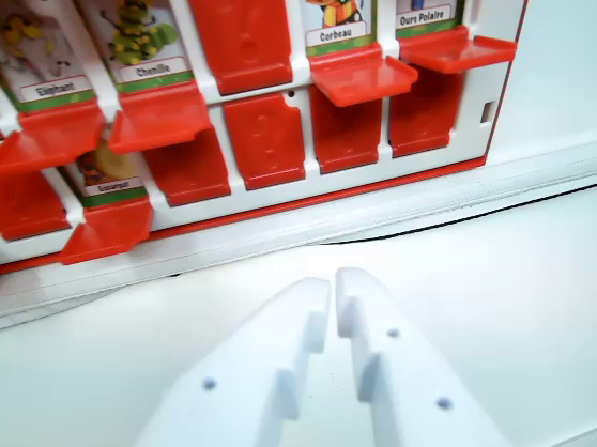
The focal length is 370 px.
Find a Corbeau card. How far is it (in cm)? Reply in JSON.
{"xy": [338, 28], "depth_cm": 12.7}
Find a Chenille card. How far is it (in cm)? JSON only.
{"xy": [141, 39], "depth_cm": 11.5}
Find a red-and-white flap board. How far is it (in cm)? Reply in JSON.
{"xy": [302, 201], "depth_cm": 16.7}
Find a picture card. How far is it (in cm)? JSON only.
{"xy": [110, 173], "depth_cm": 14.4}
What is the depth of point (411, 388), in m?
0.061
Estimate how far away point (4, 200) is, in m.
0.135
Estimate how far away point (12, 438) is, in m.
0.172
